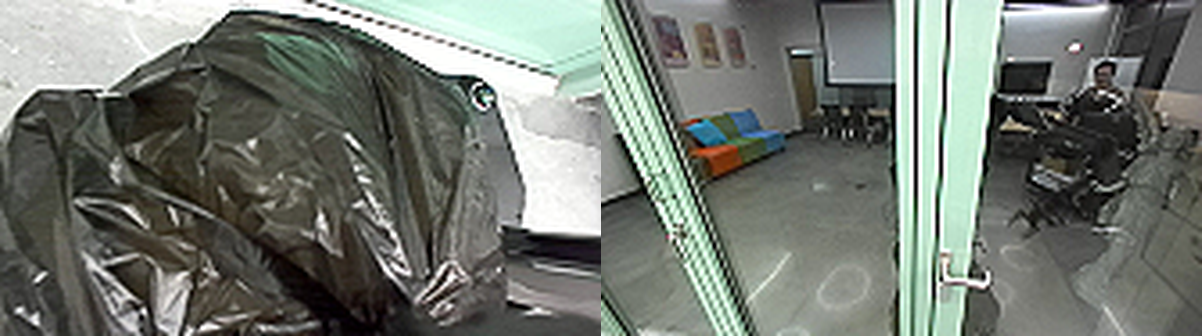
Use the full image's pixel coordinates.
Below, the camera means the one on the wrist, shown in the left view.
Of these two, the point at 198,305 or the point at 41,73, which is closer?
the point at 198,305

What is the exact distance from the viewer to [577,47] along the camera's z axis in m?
1.107

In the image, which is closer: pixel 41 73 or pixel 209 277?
pixel 209 277

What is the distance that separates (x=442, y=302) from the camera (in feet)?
0.406

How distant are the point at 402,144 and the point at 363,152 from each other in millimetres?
24

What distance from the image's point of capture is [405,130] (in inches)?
5.86

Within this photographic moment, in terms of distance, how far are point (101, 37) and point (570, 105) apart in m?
1.687

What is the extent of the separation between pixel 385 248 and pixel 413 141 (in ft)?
0.175

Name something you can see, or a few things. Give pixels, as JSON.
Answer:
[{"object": "trash bag", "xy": [259, 169]}]

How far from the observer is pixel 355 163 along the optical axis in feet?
0.424

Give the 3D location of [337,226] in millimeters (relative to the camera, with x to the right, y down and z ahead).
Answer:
(14, 22, 121)

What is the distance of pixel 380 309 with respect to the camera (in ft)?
0.389

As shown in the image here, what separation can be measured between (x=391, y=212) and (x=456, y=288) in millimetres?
40

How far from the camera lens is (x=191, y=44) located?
0.178 meters

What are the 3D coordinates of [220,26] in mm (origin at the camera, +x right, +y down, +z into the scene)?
(-46, -82, 187)

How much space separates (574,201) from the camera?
1233 mm

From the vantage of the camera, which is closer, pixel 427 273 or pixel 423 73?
pixel 427 273

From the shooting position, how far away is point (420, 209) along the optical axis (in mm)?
132
